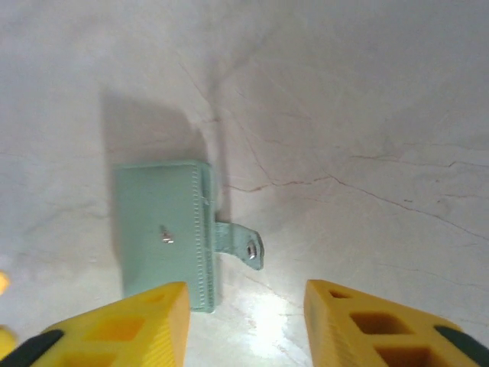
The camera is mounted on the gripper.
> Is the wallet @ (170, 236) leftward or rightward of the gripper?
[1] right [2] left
2
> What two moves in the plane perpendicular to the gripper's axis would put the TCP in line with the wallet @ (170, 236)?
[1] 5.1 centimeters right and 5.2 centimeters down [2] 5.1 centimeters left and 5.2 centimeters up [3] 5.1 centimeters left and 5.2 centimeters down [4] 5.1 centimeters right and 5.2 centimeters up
3
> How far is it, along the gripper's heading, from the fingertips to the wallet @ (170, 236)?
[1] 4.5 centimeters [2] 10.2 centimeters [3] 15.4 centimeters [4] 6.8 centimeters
2
